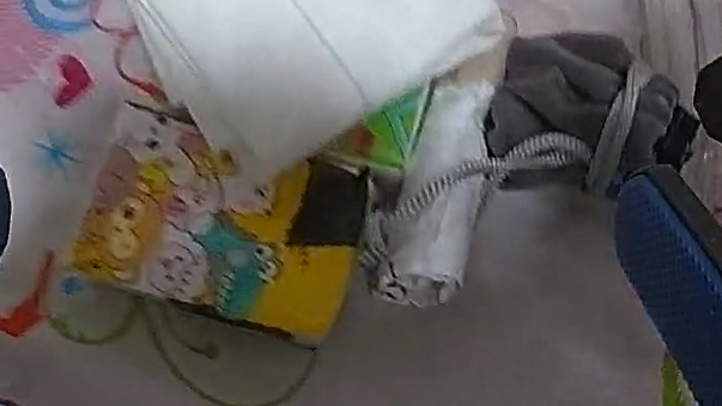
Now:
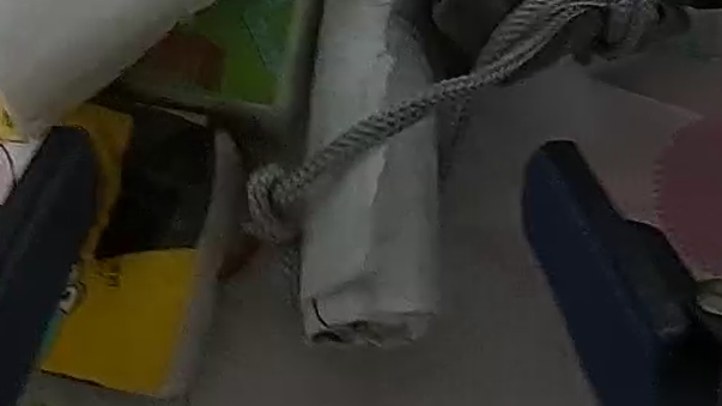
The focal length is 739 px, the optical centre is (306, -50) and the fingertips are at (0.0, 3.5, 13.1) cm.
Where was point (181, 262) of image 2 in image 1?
[344, 255]
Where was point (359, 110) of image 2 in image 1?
[441, 167]
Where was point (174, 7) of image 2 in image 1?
[363, 113]
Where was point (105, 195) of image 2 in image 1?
[295, 210]
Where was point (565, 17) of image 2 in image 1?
[563, 158]
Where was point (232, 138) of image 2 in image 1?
[376, 185]
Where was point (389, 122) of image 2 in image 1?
[456, 175]
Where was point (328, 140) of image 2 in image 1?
[423, 184]
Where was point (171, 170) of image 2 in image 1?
[332, 195]
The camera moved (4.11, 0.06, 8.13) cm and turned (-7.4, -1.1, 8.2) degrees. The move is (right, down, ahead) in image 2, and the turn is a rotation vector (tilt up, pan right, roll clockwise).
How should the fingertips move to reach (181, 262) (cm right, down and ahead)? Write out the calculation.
Same point in image 1: (344, 255)
Lens distortion: noticeable, but triangulation still works here
With the camera's turn undone = (344, 255) rotated by (7.4, 1.1, -8.2) degrees = (391, 140)
Disparity in x = 391 - 181 = 210 px
Pixels from centre = 391 - 306 = 85 px
Depth = (focal length × move right - pixels from centre × move ahead) / disparity = (739 × 4.11 - 85 × 8.13) / 210 = (3037.29 - 691.05) / 210 = 2346.24 / 210 = 11.2 cm
Right of the camera ≈ -2.0 cm
Down from the camera ≈ 5.1 cm
From the fingertips = (right, down, depth) - fingertips = (-2.0, 5.1, 11.2) - (0.0, 3.5, 13.1) = (-2.0, 1.6, -1.9) cm
Between the fingers? maybe
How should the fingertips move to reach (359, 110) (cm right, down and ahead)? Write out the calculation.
Same point in image 1: (441, 167)
Lens distortion: too large to triangulate
Depth by eye ≈ 11.4 cm
Right of the camera = (x - centre x) × depth / focal length = (359 - 306) × 11.4 / 739 = 0.8 cm
Down from the camera = (y - centre y) × depth / focal length = (110 - (-50)) × 11.4 / 739 = 2.5 cm
From the fingertips = (right, down, depth) - fingertips = (0.8, 2.5, 11.4) - (0.0, 3.5, 13.1) = (0.8, -1.0, -1.7) cm
Between the fingers? maybe
